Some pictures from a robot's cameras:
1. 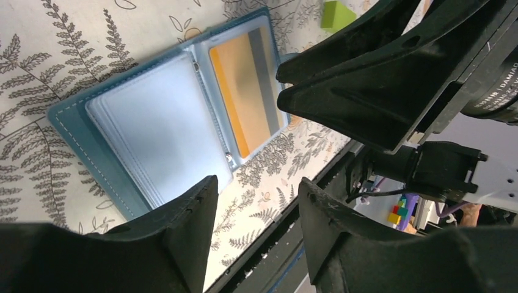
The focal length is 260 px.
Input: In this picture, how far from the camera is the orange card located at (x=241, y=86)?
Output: 184 mm.
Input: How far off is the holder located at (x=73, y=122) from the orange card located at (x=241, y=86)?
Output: 103 mm.
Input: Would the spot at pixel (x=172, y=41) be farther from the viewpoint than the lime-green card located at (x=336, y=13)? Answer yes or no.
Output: No.
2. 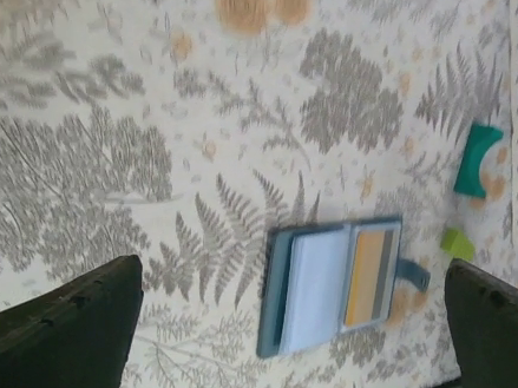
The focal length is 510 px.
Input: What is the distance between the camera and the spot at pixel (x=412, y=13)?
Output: 424 mm.
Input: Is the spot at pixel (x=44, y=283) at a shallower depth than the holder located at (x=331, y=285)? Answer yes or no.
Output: Yes.
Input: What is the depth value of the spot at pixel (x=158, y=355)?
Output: 337 mm.
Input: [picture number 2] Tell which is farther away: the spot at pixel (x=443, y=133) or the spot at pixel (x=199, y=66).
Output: The spot at pixel (x=443, y=133).
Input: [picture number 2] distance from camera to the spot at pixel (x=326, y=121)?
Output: 387 mm.
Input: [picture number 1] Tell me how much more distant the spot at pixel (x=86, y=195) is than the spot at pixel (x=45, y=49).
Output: 26 mm.
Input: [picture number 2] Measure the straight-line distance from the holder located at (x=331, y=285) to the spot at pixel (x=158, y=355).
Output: 146 mm.
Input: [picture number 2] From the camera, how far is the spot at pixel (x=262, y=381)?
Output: 402 mm.
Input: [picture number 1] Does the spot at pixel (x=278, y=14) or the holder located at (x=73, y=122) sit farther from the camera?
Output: The spot at pixel (x=278, y=14).
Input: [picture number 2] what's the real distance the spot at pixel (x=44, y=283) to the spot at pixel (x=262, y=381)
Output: 196 mm.
